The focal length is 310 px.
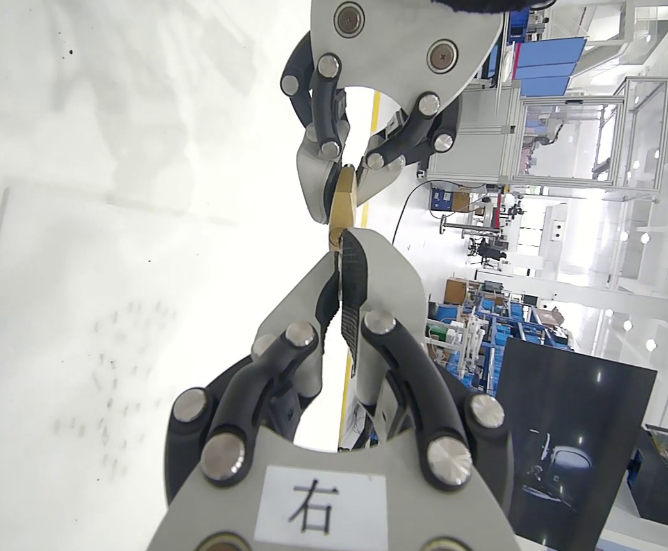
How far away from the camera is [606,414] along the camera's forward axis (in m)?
1.836

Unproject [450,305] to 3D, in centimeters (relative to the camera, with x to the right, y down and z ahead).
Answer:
(180.9, 45.3, 479.1)

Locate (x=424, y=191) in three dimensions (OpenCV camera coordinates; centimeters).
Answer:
(107.6, -98.9, 354.8)

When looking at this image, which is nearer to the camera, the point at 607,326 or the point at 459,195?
the point at 459,195

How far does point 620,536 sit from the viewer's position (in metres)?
2.215

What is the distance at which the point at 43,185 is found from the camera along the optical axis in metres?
0.156

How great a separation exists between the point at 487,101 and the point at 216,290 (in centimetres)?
346.6

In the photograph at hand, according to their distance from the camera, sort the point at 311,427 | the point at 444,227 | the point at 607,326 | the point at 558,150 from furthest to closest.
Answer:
the point at 607,326 > the point at 444,227 > the point at 558,150 > the point at 311,427

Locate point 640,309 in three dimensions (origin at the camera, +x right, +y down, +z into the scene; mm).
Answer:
(4895, 562, 4768)

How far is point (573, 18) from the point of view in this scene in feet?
16.007

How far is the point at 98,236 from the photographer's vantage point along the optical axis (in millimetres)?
187

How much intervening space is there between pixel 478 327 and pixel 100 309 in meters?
3.163

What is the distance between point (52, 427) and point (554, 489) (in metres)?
2.797

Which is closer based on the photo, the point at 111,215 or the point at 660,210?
the point at 111,215

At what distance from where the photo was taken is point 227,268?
0.930 ft

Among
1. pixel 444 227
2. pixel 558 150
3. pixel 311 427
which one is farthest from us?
pixel 444 227

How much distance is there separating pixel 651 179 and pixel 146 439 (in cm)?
387.0

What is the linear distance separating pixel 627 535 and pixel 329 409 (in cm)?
327.3

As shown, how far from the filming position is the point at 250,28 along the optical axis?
0.247 meters

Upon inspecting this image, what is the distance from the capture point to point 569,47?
517.1 centimetres

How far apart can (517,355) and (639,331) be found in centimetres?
495.5

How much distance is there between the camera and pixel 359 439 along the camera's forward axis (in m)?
2.642

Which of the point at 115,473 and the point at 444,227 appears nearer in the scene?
the point at 115,473
